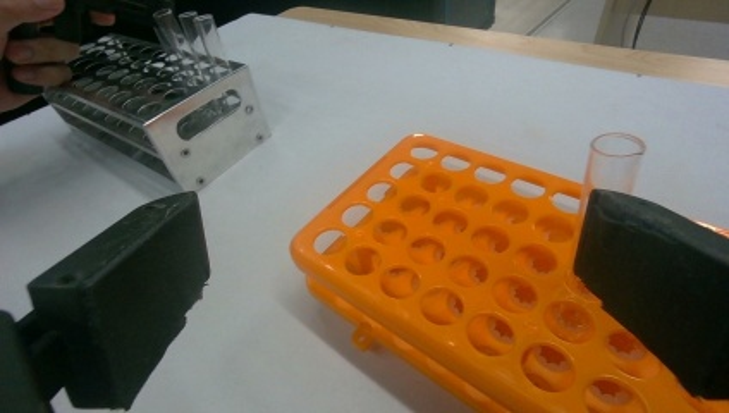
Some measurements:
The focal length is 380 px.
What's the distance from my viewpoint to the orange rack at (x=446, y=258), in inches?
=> around 7.0 in
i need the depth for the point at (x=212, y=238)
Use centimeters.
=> around 27.9 cm
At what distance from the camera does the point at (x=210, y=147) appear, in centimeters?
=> around 31.7 cm
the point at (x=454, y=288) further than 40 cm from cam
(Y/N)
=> N
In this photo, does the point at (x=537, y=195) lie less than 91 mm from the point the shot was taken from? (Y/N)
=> N
